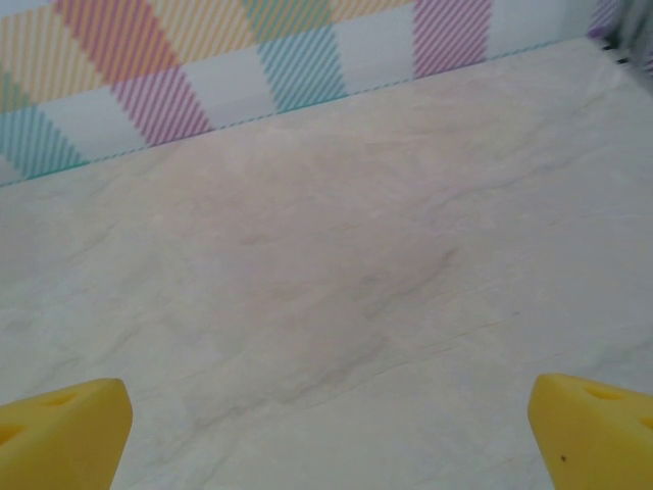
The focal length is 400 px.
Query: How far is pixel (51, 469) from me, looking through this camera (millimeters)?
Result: 69 millimeters
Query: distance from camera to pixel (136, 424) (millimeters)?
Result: 300 millimeters
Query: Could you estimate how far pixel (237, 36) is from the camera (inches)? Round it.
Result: 17 inches
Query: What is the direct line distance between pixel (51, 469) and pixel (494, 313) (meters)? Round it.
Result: 0.29 meters
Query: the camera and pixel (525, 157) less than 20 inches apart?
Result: yep
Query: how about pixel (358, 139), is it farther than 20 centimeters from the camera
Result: yep
